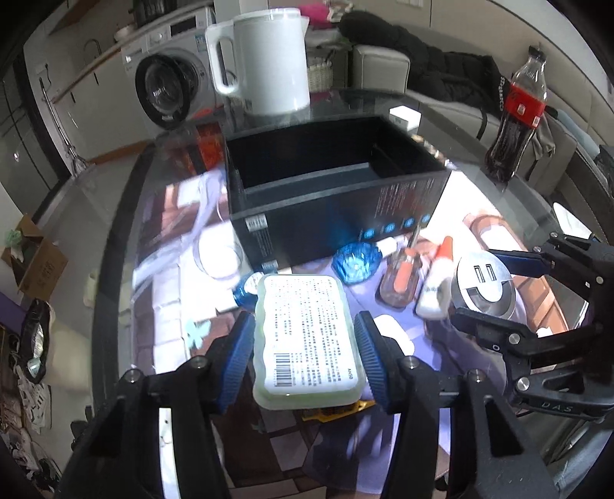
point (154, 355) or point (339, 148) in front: point (154, 355)
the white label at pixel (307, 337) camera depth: 111 millimeters
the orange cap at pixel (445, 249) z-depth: 180 millimeters
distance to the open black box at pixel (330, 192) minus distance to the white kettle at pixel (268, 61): -172 millimeters
